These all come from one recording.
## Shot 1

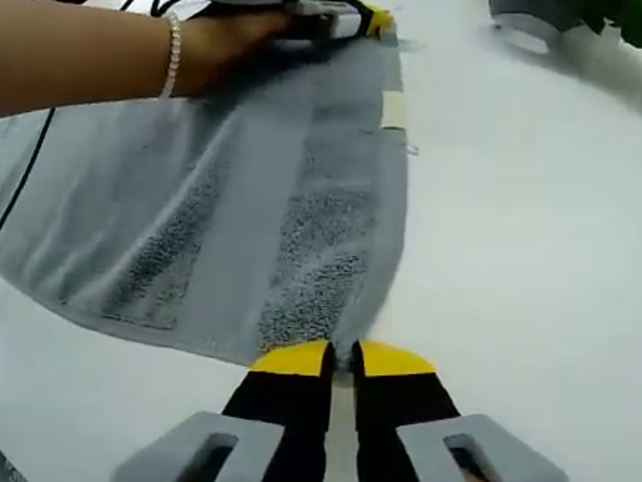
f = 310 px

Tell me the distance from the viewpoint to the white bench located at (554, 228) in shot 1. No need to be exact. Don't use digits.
Fourteen centimetres
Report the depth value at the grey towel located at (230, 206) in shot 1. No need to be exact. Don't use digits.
Sixteen centimetres
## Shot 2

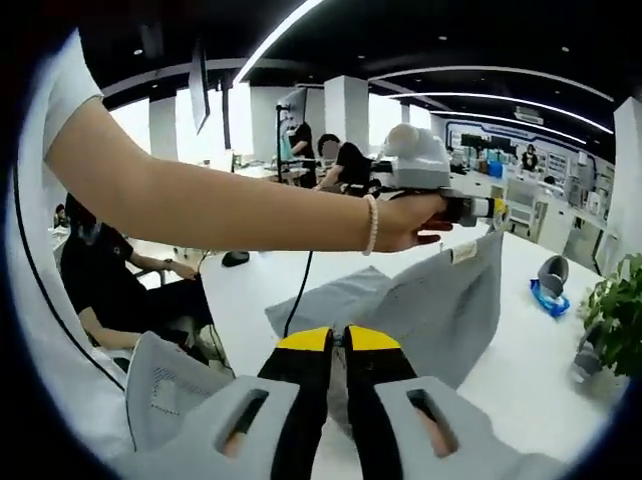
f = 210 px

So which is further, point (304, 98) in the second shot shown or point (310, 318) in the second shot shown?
Point (304, 98) in the second shot shown
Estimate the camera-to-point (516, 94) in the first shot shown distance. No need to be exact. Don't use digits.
Twenty centimetres
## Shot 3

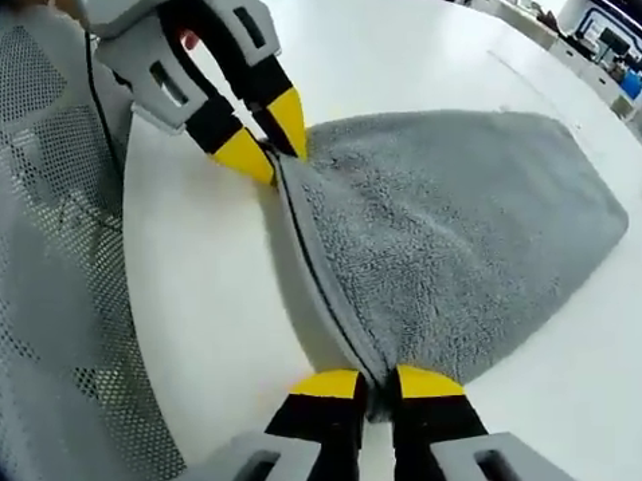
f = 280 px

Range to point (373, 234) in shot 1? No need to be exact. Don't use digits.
Fifteen centimetres
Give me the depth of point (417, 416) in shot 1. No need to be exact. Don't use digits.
Seven centimetres
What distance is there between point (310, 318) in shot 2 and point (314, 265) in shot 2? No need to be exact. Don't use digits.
Twenty-two centimetres
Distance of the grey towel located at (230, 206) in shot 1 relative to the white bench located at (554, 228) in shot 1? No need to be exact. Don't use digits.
Eighteen centimetres
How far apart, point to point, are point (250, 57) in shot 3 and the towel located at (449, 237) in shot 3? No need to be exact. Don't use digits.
Fourteen centimetres
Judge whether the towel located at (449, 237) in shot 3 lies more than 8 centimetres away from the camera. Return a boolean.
True
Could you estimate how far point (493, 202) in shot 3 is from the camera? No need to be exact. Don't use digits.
Sixteen centimetres
